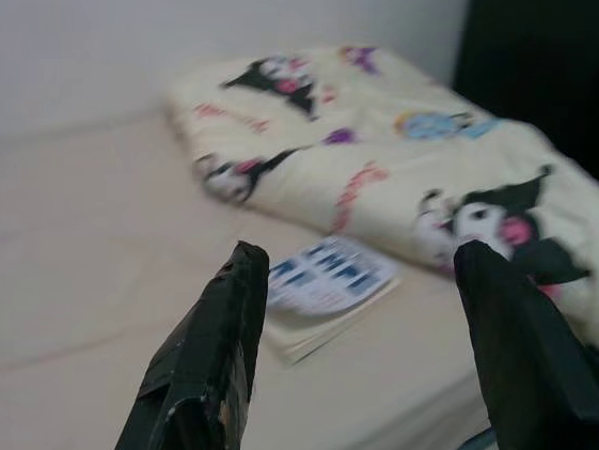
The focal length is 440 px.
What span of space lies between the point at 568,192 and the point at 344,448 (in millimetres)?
476

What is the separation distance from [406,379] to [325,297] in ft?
0.502

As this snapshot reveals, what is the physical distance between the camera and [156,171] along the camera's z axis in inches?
34.30

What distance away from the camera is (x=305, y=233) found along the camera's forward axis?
0.726 meters

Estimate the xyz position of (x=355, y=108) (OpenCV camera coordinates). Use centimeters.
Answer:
(12.4, -25.9, 96.4)

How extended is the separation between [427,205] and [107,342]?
0.478m

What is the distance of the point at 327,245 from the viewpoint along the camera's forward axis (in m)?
0.700

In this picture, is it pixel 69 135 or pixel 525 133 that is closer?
pixel 525 133

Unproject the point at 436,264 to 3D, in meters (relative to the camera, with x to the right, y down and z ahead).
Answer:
(0.203, 0.059, 0.644)

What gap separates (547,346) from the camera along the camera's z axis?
0.222 ft

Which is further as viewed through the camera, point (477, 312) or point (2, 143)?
point (2, 143)

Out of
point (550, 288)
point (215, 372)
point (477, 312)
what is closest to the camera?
point (215, 372)

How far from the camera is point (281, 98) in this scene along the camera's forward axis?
97.0 cm

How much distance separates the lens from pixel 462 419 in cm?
59.2

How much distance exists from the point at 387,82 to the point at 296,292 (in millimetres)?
671

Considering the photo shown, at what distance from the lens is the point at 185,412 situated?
0.206ft

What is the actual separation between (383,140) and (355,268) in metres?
0.337

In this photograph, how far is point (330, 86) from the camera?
102.2 cm

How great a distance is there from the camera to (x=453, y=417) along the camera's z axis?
57.5 cm

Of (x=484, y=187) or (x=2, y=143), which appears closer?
(x=484, y=187)

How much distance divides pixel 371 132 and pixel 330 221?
286mm

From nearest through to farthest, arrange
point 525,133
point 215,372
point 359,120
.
1. point 215,372
2. point 525,133
3. point 359,120

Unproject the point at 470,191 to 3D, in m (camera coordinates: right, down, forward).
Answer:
(0.257, -0.050, 0.648)
